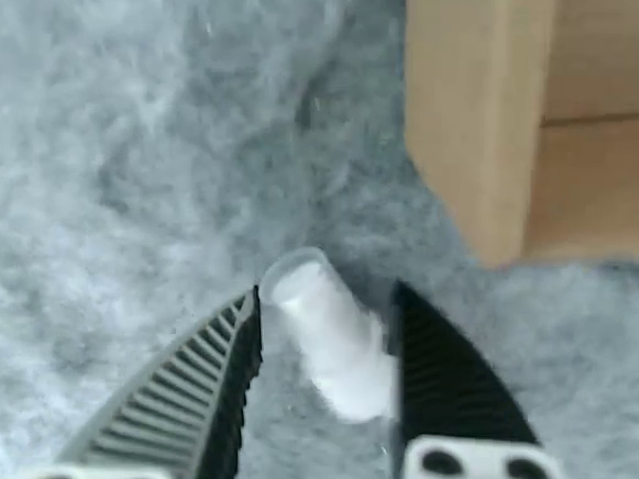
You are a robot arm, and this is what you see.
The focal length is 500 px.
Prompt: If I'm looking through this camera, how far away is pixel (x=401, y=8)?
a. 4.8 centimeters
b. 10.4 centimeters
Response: b.

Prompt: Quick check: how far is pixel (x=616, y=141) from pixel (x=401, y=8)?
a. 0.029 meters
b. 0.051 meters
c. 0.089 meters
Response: b.

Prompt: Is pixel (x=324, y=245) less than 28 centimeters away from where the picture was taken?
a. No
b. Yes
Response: b.

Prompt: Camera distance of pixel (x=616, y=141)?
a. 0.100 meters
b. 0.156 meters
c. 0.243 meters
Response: a.

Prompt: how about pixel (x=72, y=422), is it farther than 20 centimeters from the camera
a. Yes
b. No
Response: b.

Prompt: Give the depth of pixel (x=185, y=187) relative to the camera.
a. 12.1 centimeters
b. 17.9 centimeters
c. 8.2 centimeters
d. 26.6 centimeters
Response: a.

